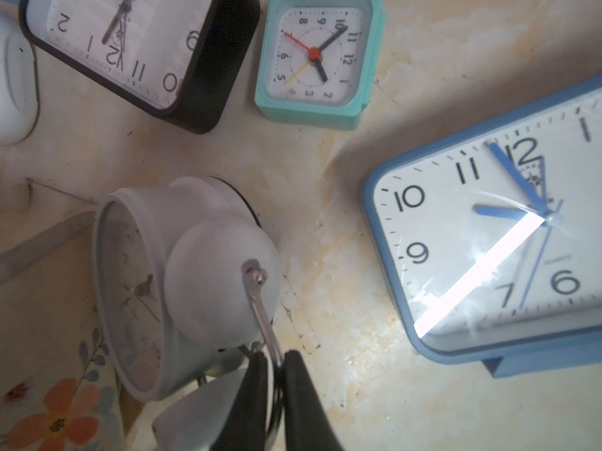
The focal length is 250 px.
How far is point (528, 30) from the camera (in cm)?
13.2
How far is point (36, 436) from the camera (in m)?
0.128
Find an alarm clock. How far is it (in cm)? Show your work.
Position in the image: (323, 36)
Endpoints: (262, 49), (375, 66)
Apparent size = √((375 - 262)² + (66 - 49)²) = 114 px
Physical size ≈ 6.2 cm
Depth = focal length · physical size / apparent size = 250 · 6.2 / 114 = 13.6 cm
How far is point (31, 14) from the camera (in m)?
0.174
